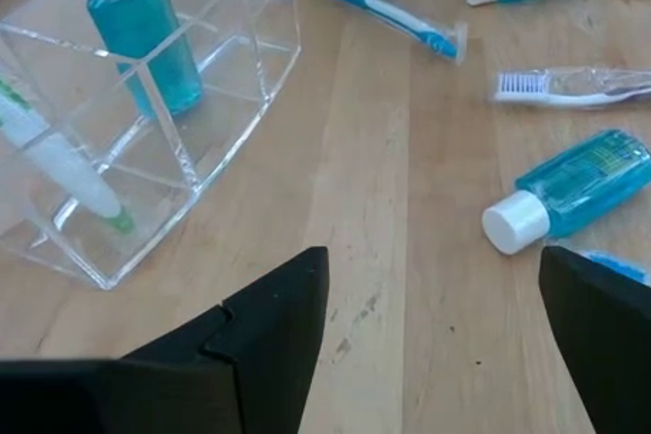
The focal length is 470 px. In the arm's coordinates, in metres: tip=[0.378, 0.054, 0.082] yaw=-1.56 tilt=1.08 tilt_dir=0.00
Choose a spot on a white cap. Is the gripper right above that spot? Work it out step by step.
White cap: pixel (515, 218)
Where the gripper would land: (413, 385)
Offset right in the picture ≈ 0.045 m
Offset up in the picture ≈ 0.061 m
Picture right, in the arm's axes = (cos(yaw), sin(yaw)) = (cos(-1.56), sin(-1.56)) = (0.011, -1.000)
Picture up, in the arm's axes = (-sin(yaw), cos(yaw)) = (1.000, 0.011)
Move = offset right × picture right + offset up × picture up = 0.045 × (0.011, -1.000) + 0.061 × (1.000, 0.011) = (0.061, -0.044) m
Target = tip + move = (0.378, 0.054) + (0.061, -0.044) = (0.439, 0.010) m
Length of the move = √(0.061² + (-0.044)²) = 0.075 m
Lined up (within 0.02 m)? 0.075 ≥ 0.02, so no
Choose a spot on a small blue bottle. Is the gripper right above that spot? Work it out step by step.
Small blue bottle: pixel (581, 182)
Where the gripper would land: (413, 385)
Offset right in the picture ≈ 0.078 m
Offset up in the picture ≈ 0.081 m
Picture right, in the arm's axes = (cos(yaw), sin(yaw)) = (cos(-1.56), sin(-1.56)) = (0.011, -1.000)
Picture up, in the arm's axes = (-sin(yaw), cos(yaw)) = (1.000, 0.011)
Move = offset right × picture right + offset up × picture up = 0.078 × (0.011, -1.000) + 0.081 × (1.000, 0.011) = (0.082, -0.077) m
Target = tip + move = (0.378, 0.054) + (0.082, -0.077) = (0.460, -0.023) m
Length of the move = √(0.082² + (-0.077)²) = 0.112 m
Lined up (within 0.02 m)? 0.112 ≥ 0.02, so no
